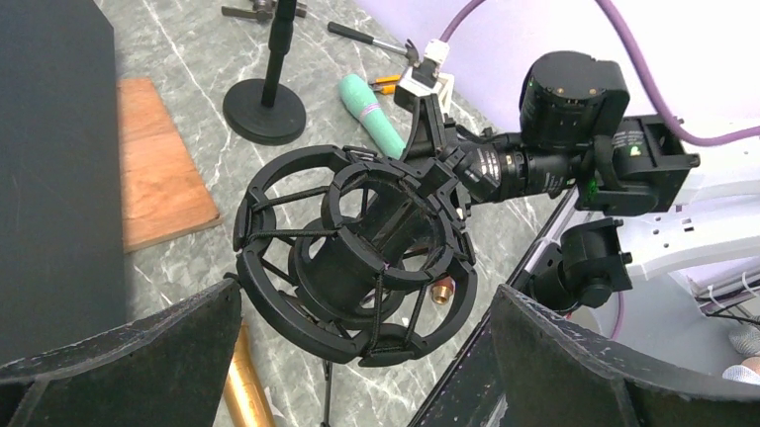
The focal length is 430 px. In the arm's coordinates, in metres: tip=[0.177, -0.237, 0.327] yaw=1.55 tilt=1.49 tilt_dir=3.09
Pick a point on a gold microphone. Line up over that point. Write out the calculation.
Gold microphone: at (245, 397)
Spot straight below the gripper: (365, 289)
Error right in the picture ~ -0.014 m
Error up in the picture ~ 0.025 m, after correcting for the viewing angle (in raw pixels, the point is below the landing spot)
Picture right, in the arm's axes = (cos(yaw), sin(yaw)) = (cos(1.55), sin(1.55)) = (0.021, 1.000)
Picture up, in the arm's axes = (-sin(yaw), cos(yaw)) = (-1.000, 0.021)
Move = error right * picture right + error up * picture up = -0.014 * (0.021, 1.000) + 0.025 * (-1.000, 0.021) = (-0.025, -0.013) m
New position = tip + move = (0.177, -0.237) + (-0.025, -0.013) = (0.152, -0.250) m
Distance to move = sqrt((-0.025)**2 + (-0.013)**2) = 0.028 m
Lined up to begin with (within 0.02 m)? 0.028 >= 0.02, so no
